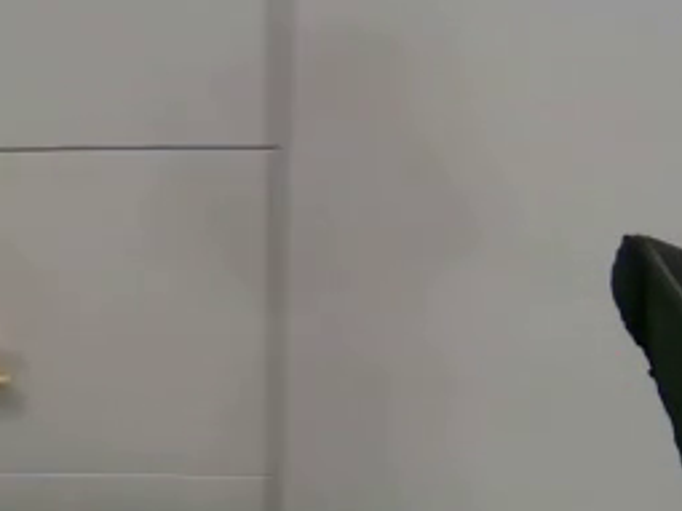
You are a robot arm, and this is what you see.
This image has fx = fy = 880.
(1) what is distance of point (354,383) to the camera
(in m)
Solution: 0.469 m
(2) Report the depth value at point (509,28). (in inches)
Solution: 13.5 in
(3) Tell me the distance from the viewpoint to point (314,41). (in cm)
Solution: 33.8 cm
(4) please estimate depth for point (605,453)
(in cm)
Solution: 53.3 cm
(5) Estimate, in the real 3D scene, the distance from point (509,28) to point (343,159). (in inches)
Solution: 3.3 in
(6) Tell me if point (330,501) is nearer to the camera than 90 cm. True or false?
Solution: true
